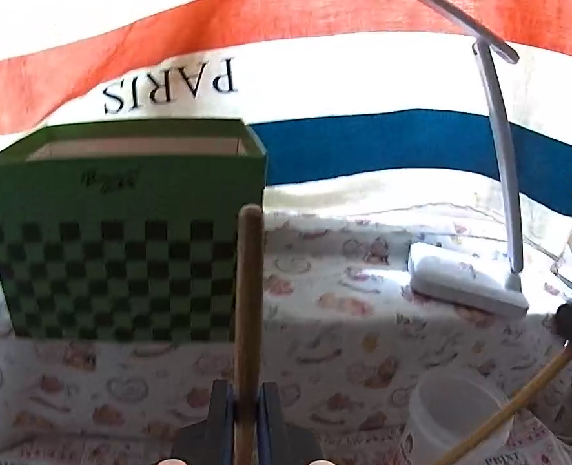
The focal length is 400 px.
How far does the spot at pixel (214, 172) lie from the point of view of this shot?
21.0 centimetres
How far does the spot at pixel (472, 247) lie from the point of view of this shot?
43.2 centimetres
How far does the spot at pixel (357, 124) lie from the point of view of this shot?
36.1 centimetres
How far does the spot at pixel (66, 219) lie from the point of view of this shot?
20.2 centimetres
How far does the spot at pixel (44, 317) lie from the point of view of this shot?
22.5 centimetres
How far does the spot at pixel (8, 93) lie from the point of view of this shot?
22.7 centimetres
